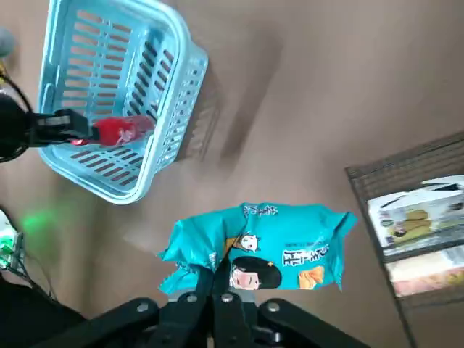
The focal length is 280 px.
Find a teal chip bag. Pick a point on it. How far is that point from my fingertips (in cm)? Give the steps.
Where the fingertips would meet: at (217, 273), depth ≈ 15.6 cm
Teal chip bag: at (261, 250), depth ≈ 15.1 cm
Forward = object depth - fingertip depth = 15.1 - 15.6 = -0.5 cm
Right of the fingertips ≈ 2.4 cm
Down from the fingertips ≈ -1.4 cm
Straight-line distance = √(forward² + right² + down²) = √((-0.5)² + 2.4² + (-1.4)²) = 2.8 cm
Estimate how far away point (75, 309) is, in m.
0.87
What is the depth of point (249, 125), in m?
0.56
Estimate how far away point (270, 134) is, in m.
0.55
